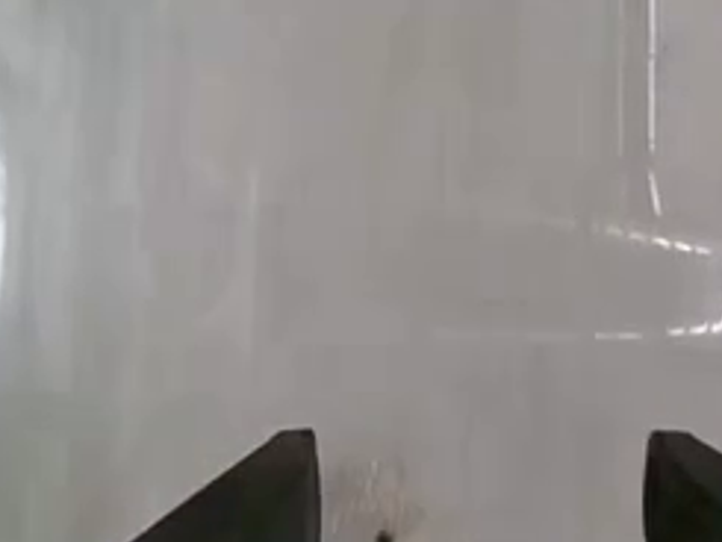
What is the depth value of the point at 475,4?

Approximately 23.6 centimetres.

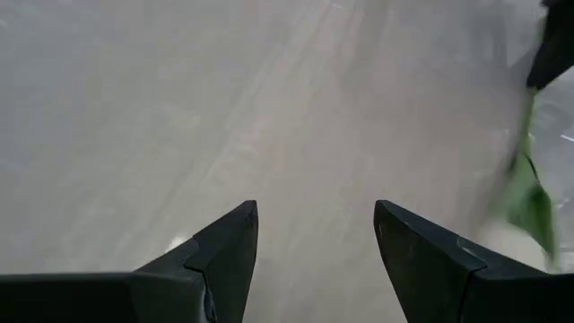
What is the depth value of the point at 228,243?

Approximately 7.2 centimetres.

